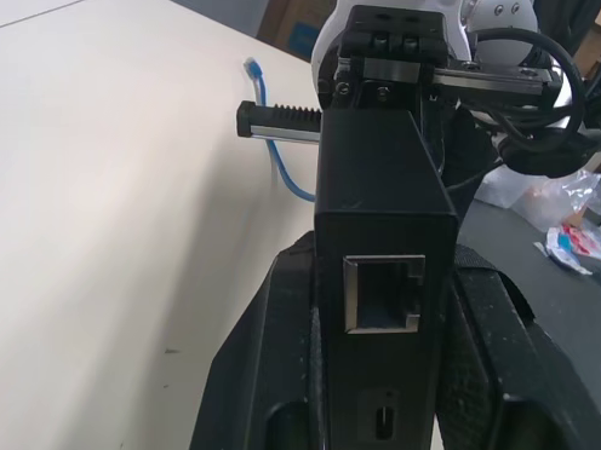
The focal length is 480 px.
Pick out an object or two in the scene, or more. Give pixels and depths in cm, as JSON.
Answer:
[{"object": "box", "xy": [379, 282], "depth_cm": 7.2}]

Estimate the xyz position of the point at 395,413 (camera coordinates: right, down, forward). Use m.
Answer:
(0.016, 0.032, 0.081)

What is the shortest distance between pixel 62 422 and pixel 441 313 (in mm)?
160

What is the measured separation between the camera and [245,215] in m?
0.31

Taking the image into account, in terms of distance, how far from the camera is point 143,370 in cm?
20.3

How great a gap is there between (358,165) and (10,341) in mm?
172

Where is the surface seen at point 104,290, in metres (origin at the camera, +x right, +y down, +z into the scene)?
(-0.089, 0.030, 0.224)

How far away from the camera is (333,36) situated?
0.596 ft

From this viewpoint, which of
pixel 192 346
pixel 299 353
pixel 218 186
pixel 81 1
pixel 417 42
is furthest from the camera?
pixel 81 1

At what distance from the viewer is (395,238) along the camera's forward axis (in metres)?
0.07

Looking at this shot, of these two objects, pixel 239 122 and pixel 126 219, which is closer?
pixel 239 122

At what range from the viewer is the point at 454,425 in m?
0.07

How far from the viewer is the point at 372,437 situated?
0.08 meters

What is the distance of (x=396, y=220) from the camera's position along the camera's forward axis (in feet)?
0.22

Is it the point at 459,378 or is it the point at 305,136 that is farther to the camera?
the point at 305,136

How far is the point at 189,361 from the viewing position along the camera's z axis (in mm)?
214

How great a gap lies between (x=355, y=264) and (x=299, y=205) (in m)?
0.27
